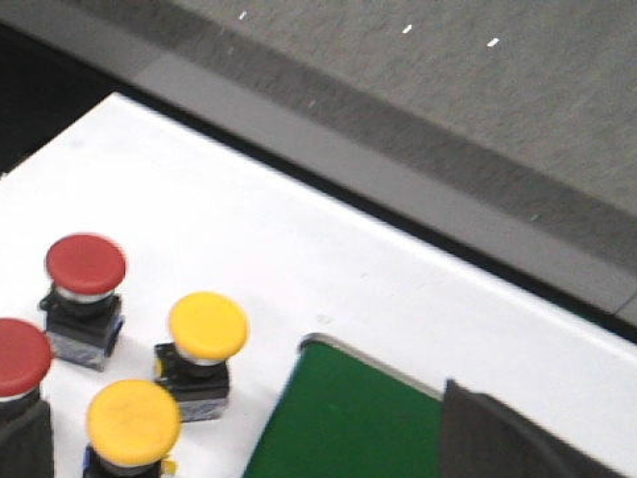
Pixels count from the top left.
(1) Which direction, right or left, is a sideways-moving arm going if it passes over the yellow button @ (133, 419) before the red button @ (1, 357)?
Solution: Left
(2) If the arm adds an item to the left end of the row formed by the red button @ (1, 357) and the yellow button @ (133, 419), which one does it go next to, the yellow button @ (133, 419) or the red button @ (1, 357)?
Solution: The red button
